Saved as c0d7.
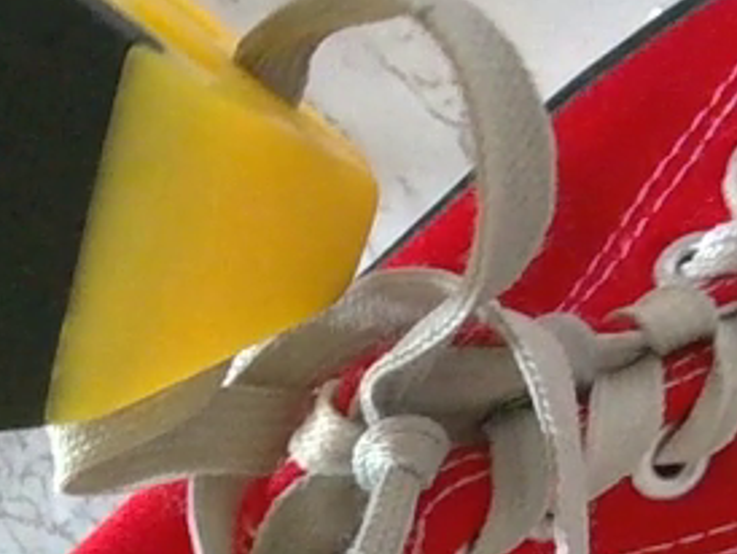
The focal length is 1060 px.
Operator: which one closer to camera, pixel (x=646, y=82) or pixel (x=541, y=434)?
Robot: Pixel (x=541, y=434)
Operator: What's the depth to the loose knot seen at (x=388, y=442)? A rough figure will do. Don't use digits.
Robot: One hundred nine millimetres
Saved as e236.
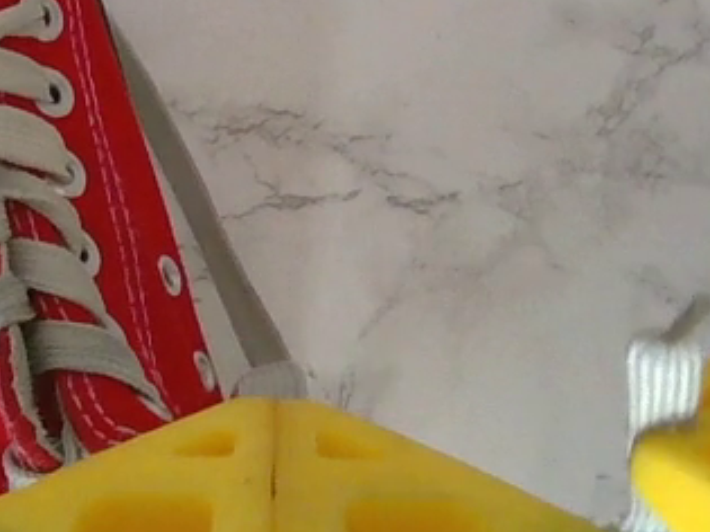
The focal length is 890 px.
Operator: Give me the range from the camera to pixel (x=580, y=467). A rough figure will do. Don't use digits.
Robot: Two hundred ninety-four millimetres
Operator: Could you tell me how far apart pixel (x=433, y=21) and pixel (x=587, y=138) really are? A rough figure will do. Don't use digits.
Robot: Seventy-nine millimetres
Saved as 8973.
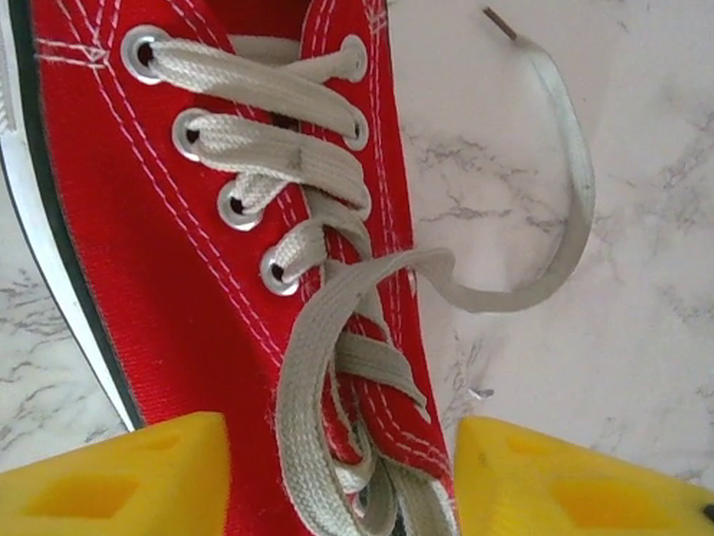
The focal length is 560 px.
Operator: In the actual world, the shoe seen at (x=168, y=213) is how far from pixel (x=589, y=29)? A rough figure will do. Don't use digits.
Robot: Two hundred ten millimetres
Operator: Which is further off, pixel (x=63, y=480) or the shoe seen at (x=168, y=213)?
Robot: The shoe seen at (x=168, y=213)
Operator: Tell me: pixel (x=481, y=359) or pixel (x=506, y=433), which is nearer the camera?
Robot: Pixel (x=506, y=433)
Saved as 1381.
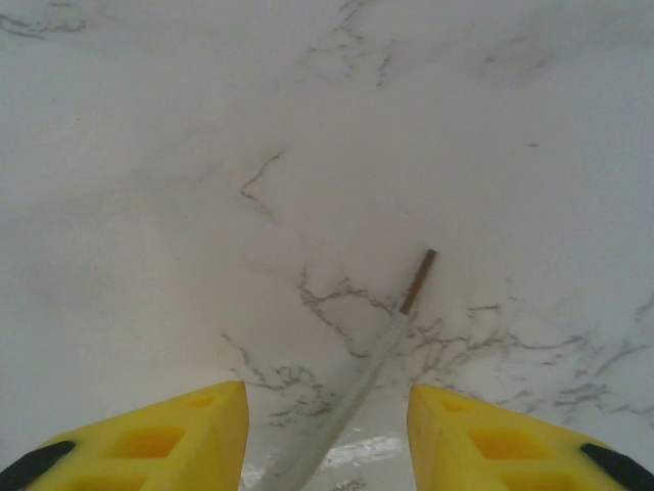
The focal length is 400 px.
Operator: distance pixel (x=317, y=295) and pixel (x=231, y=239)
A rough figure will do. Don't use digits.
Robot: Twenty-five millimetres
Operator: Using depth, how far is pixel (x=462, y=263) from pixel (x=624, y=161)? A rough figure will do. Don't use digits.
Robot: Forty-six millimetres
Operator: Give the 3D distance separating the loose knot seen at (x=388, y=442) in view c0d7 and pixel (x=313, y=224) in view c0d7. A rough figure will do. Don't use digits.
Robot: Twenty-four millimetres
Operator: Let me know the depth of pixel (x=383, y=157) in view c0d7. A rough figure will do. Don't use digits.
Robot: One hundred ninety-two millimetres
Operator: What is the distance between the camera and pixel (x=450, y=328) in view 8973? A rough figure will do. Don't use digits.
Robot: Two hundred five millimetres
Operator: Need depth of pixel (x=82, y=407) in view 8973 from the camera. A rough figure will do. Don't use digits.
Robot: One hundred thirty-three millimetres
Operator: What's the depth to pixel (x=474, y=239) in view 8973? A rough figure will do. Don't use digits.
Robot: Two hundred ten millimetres
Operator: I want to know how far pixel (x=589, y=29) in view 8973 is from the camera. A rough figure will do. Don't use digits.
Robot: Two hundred forty-one millimetres
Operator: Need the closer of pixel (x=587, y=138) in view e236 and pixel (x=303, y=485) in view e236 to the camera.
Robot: Pixel (x=303, y=485) in view e236
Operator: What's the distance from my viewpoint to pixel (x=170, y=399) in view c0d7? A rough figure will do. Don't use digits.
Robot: One hundred three millimetres
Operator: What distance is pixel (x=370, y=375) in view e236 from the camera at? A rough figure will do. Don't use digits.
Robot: Two hundred forty-five millimetres
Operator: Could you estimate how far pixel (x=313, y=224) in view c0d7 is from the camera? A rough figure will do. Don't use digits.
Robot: One hundred two millimetres
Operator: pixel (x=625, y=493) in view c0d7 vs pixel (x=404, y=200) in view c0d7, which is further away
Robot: Pixel (x=404, y=200) in view c0d7
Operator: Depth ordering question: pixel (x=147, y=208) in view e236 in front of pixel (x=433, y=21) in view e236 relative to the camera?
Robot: Yes
